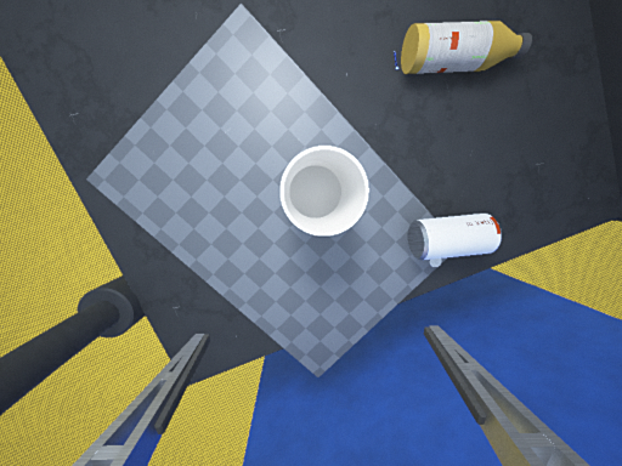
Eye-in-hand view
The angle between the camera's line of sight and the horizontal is 80 deg.
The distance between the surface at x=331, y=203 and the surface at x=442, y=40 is 26.9 cm.
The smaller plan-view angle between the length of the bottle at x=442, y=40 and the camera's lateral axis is 3 deg.
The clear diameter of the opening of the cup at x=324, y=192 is 9.0 cm.
